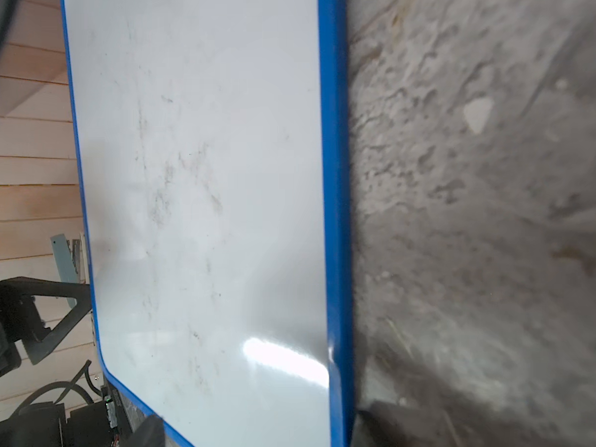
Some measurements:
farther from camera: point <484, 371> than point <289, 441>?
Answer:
No.
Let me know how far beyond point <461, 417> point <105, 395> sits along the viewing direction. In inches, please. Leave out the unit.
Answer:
16.2
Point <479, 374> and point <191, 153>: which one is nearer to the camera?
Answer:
point <479, 374>
